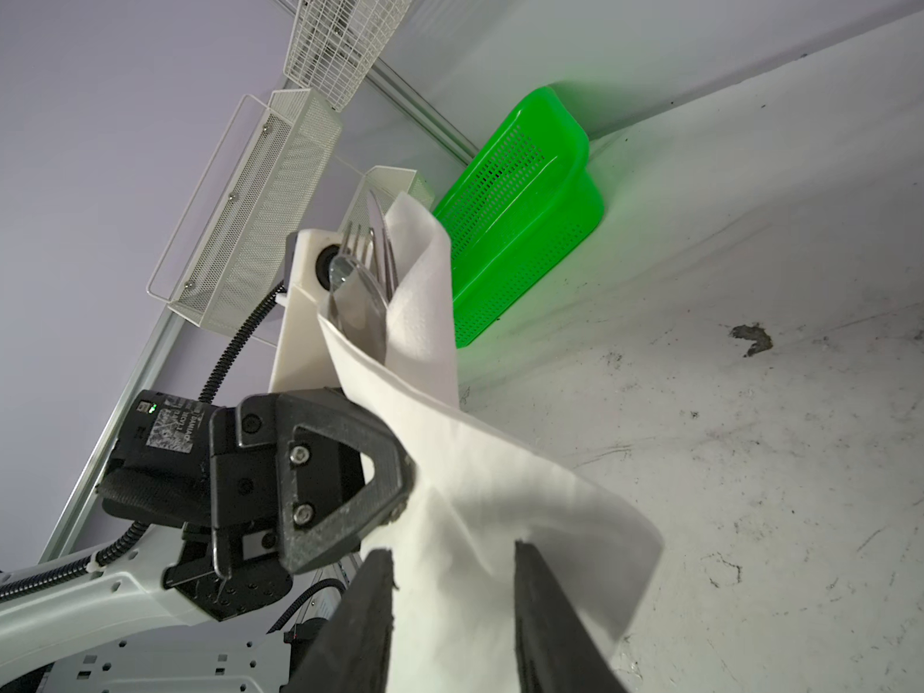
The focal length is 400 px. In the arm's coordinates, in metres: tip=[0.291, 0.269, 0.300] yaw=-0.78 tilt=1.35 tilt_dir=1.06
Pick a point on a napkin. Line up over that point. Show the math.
Napkin: pixel (499, 486)
Spot straight below the gripper: (472, 572)
Gap right in the image ≈ 0.019 m
Gap up in the image ≈ 0.012 m
Image right, in the arm's axes = (cos(yaw), sin(yaw)) = (cos(-0.78), sin(-0.78)) = (0.711, -0.703)
Image up, in the arm's axes = (-sin(yaw), cos(yaw)) = (0.703, 0.711)
Move = gap right × image right + gap up × image up = 0.019 × (0.711, -0.703) + 0.012 × (0.703, 0.711) = (0.022, -0.005) m
Goal = tip + move = (0.291, 0.269) + (0.022, -0.005) = (0.313, 0.264) m
Length of the move = √(0.022² + (-0.005)²) = 0.023 m
Lined up to begin with (within 0.02 m)? 0.023 ≥ 0.02, so no
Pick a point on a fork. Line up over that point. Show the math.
Fork: pixel (369, 254)
Spot straight below the gripper: (472, 572)
Gap right in the image ≈ -0.007 m
Gap up in the image ≈ 0.098 m
Image right, in the arm's axes = (cos(yaw), sin(yaw)) = (cos(-0.78), sin(-0.78)) = (0.711, -0.703)
Image up, in the arm's axes = (-sin(yaw), cos(yaw)) = (0.703, 0.711)
Move = gap right × image right + gap up × image up = -0.007 × (0.711, -0.703) + 0.098 × (0.703, 0.711) = (0.064, 0.075) m
Goal = tip + move = (0.291, 0.269) + (0.064, 0.075) = (0.355, 0.344) m
Length of the move = √(0.064² + 0.075²) = 0.099 m
Lined up to begin with (within 0.02 m)? 0.099 ≥ 0.02, so no
